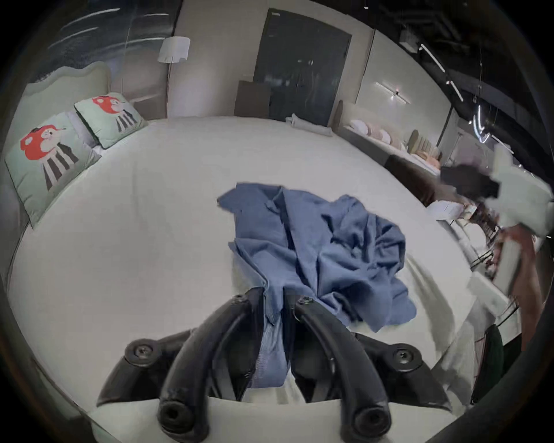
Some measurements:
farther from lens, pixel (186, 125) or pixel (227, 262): pixel (186, 125)
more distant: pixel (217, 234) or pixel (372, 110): pixel (372, 110)
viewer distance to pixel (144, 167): 357 millimetres
